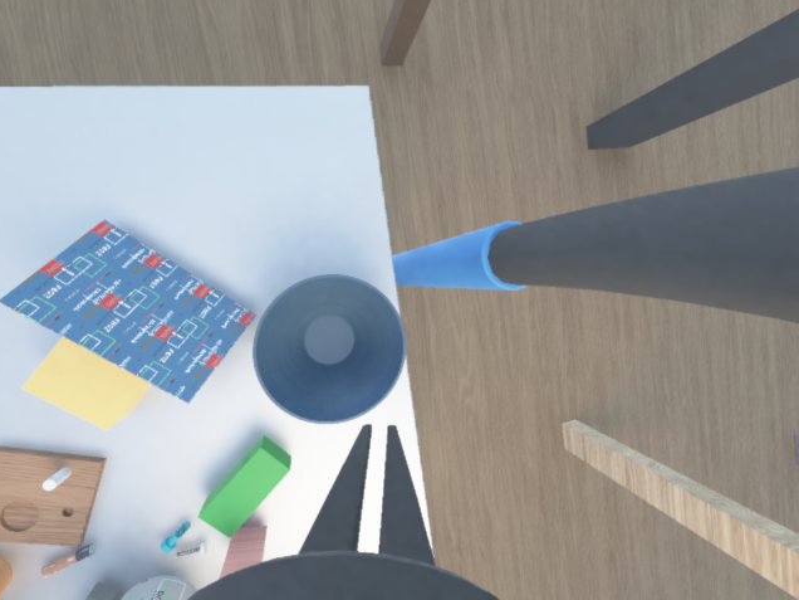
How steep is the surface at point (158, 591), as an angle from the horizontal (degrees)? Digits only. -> 85
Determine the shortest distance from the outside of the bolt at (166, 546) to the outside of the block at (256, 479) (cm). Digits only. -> 2.8
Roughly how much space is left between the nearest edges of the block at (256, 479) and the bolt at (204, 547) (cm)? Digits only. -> 3.4
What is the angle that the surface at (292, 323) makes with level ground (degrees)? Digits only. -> 51
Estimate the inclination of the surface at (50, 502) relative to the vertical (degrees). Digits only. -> 90
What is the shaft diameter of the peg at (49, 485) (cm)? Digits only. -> 1.0
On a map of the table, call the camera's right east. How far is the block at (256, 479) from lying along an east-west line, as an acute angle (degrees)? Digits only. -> 46
